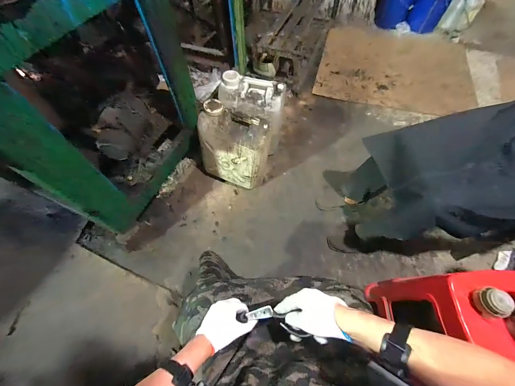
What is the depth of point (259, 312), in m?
0.515
